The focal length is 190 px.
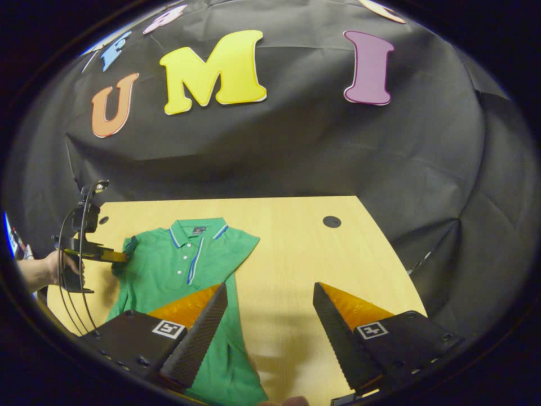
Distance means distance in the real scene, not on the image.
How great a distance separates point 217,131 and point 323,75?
1.216ft

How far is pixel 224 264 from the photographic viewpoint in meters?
0.358

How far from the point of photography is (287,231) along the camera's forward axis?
46.8 centimetres

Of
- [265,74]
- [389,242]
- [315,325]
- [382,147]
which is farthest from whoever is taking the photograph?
[389,242]

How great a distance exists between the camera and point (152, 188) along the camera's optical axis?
0.651 m

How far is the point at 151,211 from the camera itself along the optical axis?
0.551 meters

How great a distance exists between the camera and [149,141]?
514 mm

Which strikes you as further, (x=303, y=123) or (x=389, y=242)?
(x=389, y=242)

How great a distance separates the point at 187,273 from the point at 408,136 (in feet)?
2.483

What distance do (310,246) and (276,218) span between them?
145 millimetres

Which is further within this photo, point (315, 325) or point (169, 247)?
point (169, 247)

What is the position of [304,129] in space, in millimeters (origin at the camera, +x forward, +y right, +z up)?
(490, 99, 249)

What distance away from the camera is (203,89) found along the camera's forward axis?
16.30 inches

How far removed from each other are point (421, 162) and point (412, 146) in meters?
0.068

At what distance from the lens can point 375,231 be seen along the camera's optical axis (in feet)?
1.474

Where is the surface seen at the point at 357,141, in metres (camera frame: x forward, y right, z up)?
(0.489, 0.273, 0.222)

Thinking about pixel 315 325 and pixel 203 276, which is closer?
pixel 315 325

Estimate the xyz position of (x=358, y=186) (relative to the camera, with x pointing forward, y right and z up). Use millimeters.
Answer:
(596, 317, 70)

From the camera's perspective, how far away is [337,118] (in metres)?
0.451

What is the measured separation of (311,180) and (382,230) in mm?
340

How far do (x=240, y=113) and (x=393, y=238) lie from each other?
27.52 inches

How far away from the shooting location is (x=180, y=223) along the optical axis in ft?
1.589

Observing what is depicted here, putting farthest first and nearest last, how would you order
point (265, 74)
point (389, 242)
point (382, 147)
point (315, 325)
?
point (389, 242), point (382, 147), point (265, 74), point (315, 325)
